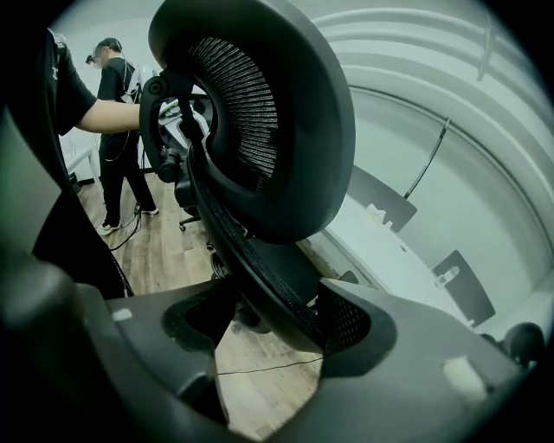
Distance of the spot at pixel (166, 229) from the lens? Reply in plain English.
=> The depth is 42.5 in.
Distance of the spot at pixel (357, 112) from the lens? Reply in plain English.
=> The depth is 37.9 in.
Distance of the spot at pixel (178, 273) from the lens? Reply in plain English.
=> The depth is 33.5 in.
Distance of the spot at pixel (170, 244) from the lens? Reply in plain English.
=> The depth is 39.0 in.
Distance of the spot at pixel (371, 234) from the lens? Reply in plain English.
=> The depth is 26.6 in.
Distance of the spot at pixel (164, 288) from the lens? Reply in plain English.
=> The depth is 28.7 in.
